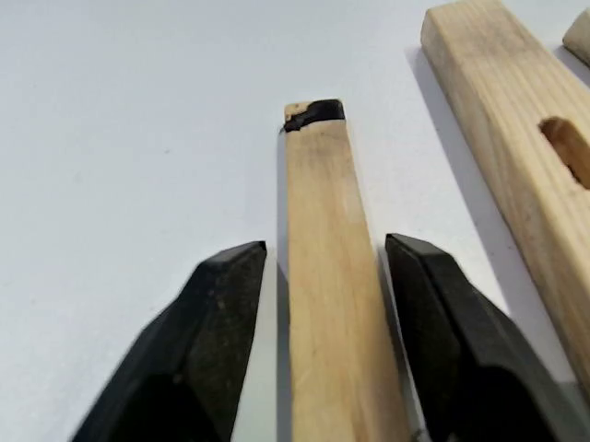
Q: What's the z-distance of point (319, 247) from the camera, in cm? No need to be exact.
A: About 9 cm.
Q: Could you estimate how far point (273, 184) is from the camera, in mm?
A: 122 mm from the camera.
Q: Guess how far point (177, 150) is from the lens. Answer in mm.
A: Looks like 134 mm.
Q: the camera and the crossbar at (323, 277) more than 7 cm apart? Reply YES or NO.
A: YES
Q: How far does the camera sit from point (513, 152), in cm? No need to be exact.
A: Roughly 10 cm.
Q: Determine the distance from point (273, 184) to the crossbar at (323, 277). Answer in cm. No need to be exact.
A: approx 5 cm
